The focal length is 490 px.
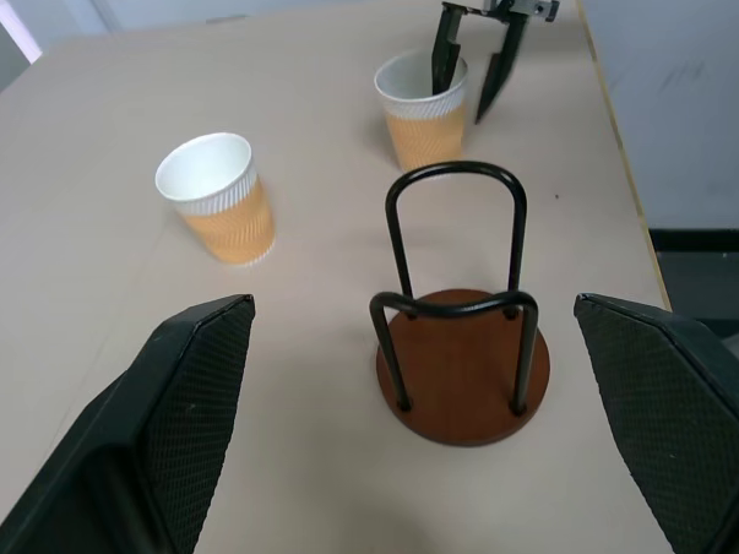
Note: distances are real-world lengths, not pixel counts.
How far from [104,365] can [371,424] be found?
20.8cm

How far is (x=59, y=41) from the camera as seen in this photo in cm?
79.2

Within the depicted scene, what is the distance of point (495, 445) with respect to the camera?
27.1 centimetres

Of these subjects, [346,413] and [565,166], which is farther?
[565,166]

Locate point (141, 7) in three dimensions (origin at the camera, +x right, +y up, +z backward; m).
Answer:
(-0.410, 0.485, -0.850)

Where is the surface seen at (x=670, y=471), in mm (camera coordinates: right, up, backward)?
(45, -29, -72)

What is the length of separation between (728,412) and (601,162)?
0.373m

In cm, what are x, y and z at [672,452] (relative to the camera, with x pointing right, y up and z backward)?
(4.5, -2.6, -7.2)

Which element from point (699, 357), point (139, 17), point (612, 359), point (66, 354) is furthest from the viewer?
point (139, 17)

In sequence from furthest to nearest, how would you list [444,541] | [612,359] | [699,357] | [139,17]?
[139,17] > [444,541] > [612,359] > [699,357]

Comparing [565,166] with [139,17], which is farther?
[139,17]

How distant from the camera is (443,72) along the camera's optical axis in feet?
1.157

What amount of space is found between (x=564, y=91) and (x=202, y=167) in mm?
330

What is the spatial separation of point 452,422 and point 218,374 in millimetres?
214

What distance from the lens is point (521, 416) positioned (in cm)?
26.7

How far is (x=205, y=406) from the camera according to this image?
7.5 cm

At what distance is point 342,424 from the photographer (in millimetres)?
292

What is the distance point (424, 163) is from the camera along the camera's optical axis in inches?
15.71

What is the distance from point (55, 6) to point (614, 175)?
103.4 cm

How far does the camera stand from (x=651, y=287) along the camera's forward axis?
0.314 metres

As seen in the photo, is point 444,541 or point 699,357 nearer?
point 699,357

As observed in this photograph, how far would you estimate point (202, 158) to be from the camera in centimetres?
36.7

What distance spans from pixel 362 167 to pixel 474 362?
8.55 inches
